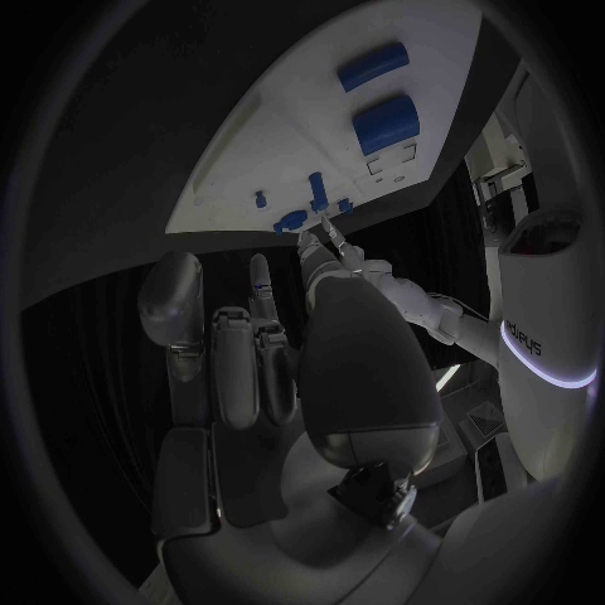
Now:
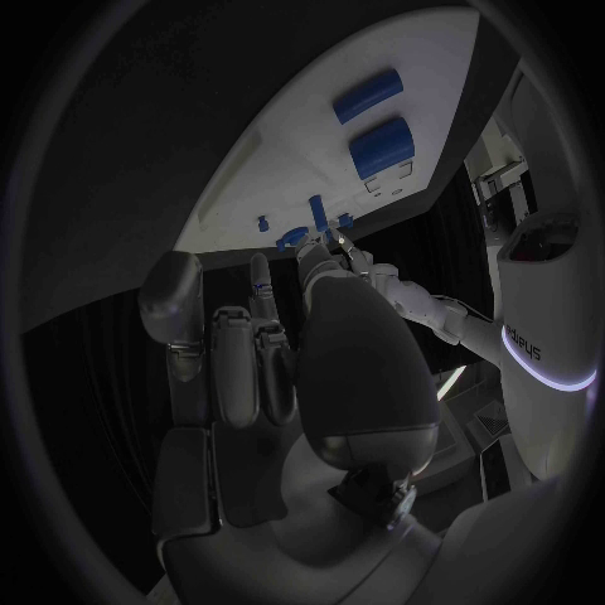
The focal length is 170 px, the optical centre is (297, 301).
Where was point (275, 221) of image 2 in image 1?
[273, 198]
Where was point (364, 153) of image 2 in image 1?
[368, 128]
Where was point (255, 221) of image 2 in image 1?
[252, 196]
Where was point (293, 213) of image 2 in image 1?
[292, 190]
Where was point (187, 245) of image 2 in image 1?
[181, 221]
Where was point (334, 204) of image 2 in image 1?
[334, 188]
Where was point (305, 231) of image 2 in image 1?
[304, 216]
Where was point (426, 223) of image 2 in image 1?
[425, 220]
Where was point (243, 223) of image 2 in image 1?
[240, 199]
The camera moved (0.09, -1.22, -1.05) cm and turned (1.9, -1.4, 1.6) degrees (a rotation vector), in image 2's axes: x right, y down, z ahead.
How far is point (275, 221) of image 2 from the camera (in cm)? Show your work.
Same point in image 1: (273, 198)
Lens distortion: too large to triangulate
Depth by eye ~ 23.8 cm
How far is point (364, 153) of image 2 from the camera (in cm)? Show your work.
Same point in image 1: (368, 128)
Lens distortion: too large to triangulate
Depth by eye ~ 12.3 cm
